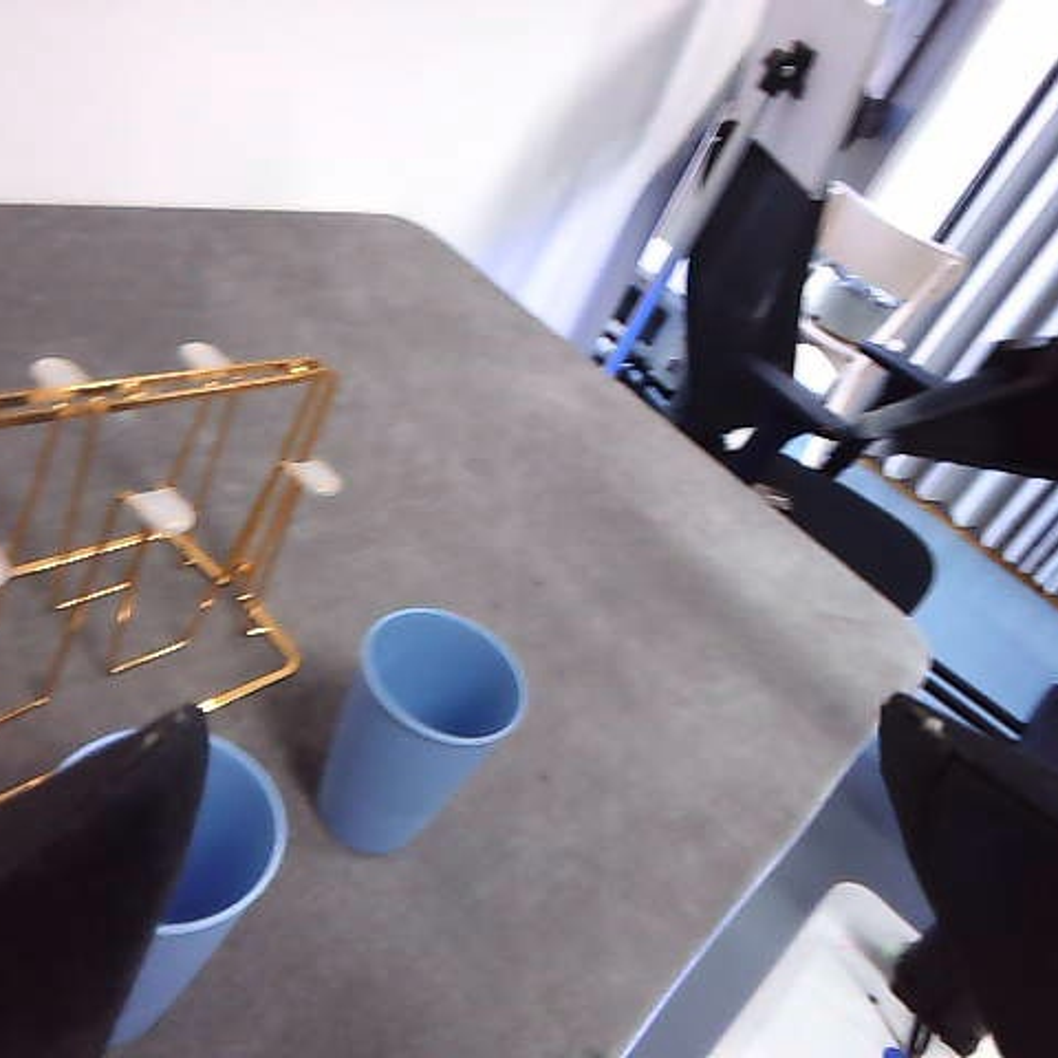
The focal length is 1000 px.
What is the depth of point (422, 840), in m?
0.53
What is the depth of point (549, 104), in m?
1.24
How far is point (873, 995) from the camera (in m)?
0.57
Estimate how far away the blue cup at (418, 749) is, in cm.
50.2
